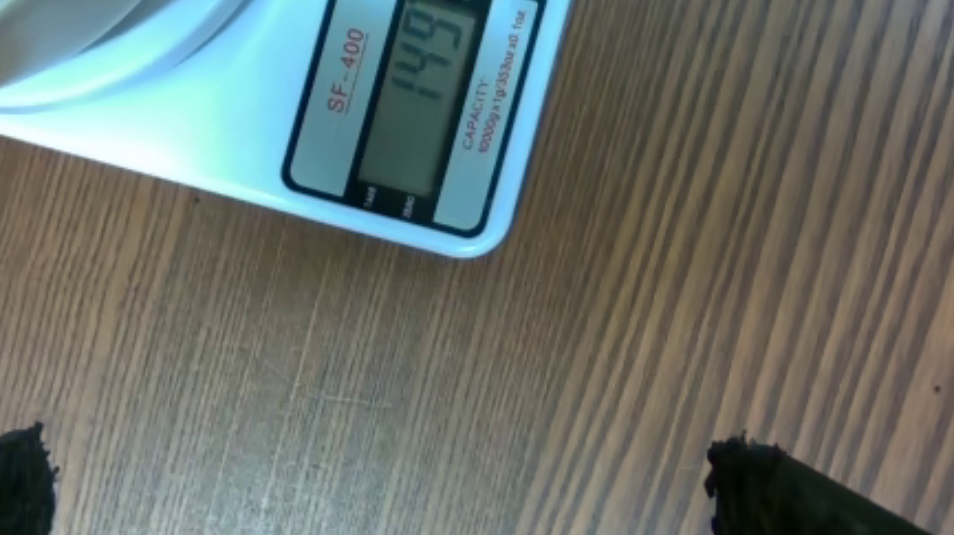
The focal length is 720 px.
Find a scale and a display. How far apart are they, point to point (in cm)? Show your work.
Scale: at (318, 80), depth ≈ 18.6 cm
Display: at (410, 130), depth ≈ 18.8 cm
Difference across the image ≈ 2.7 cm
Depth difference = 18.8 - 18.6 = 0.2 cm
Total distance = √(difference across the image² + depth difference²) = √(2.7² + 0.2²) = 2.7 cm
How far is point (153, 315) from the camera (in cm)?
20.8
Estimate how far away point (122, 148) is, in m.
0.19
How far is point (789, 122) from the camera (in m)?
0.20
